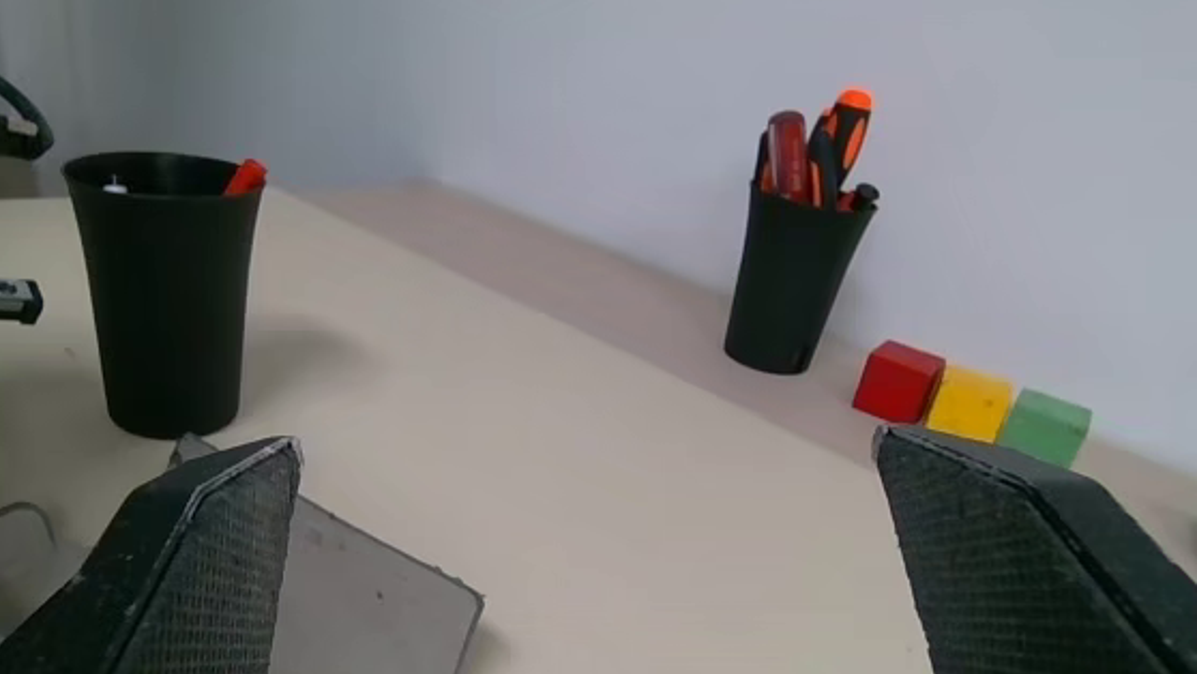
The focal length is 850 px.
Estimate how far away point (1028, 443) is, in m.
0.477
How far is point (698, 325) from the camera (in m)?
0.627
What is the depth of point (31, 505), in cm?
31.3
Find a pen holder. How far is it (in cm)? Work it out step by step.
Pixel: (775, 335)
Edge pixels: (779, 372), (812, 208)
Size in pixels = sqrt((812 - 779)^2 + (372 - 208)^2) = 167 px
Physical size ≈ 10.9 cm
Distance = focal length * physical size / size in pixels = 850 * 10.9 / 167 = 55.5 cm
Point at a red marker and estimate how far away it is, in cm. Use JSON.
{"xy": [249, 174], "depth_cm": 37.6}
